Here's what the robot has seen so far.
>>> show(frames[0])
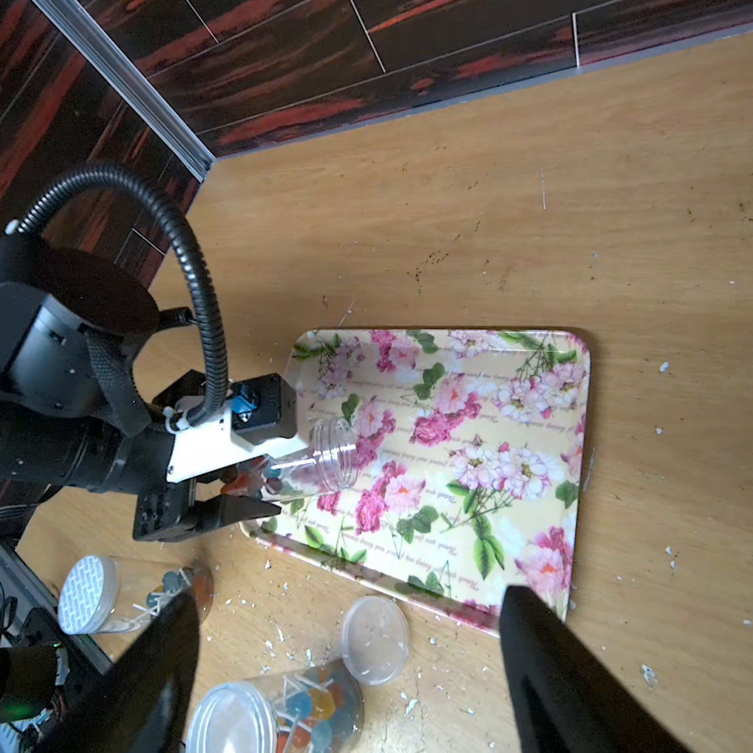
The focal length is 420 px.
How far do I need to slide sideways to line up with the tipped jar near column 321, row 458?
Left: 15 millimeters
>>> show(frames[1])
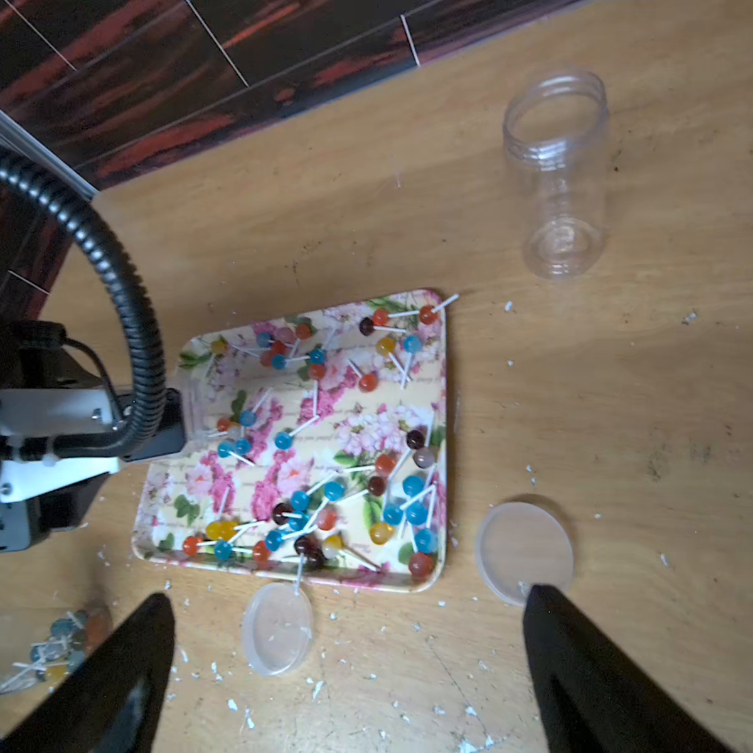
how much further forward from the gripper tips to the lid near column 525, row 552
120 millimeters
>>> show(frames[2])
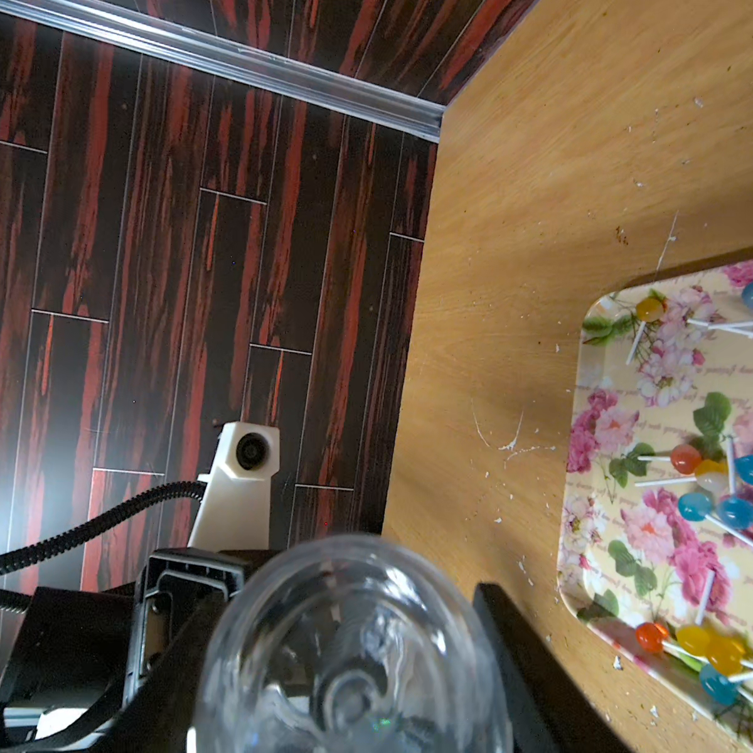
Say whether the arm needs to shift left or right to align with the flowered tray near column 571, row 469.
Right
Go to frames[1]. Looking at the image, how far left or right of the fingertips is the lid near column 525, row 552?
Right: 109 millimeters
